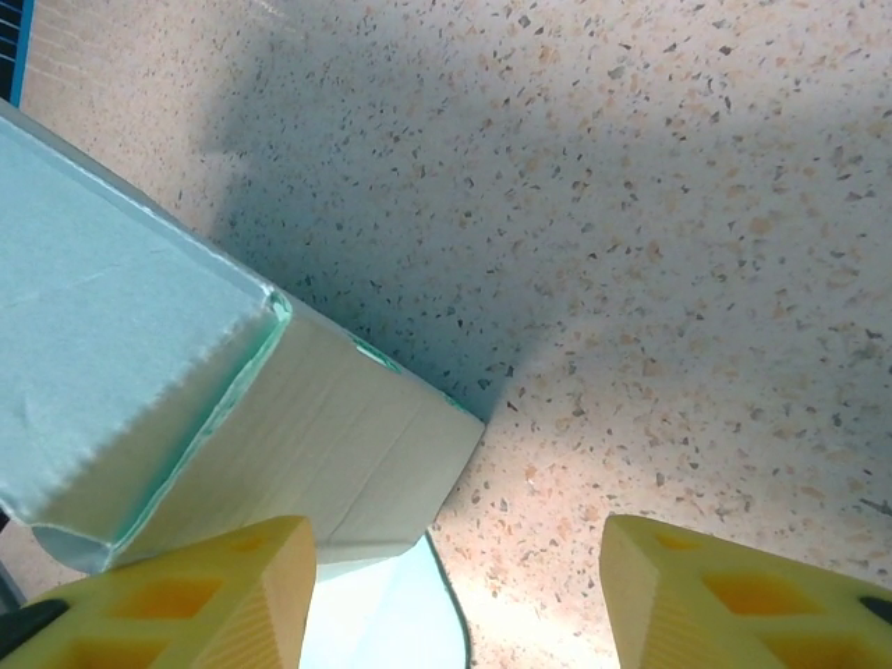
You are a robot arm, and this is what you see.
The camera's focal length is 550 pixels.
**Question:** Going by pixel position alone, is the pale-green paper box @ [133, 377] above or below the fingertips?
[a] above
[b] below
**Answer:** a

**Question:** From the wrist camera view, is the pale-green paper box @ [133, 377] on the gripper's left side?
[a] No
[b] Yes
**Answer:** b

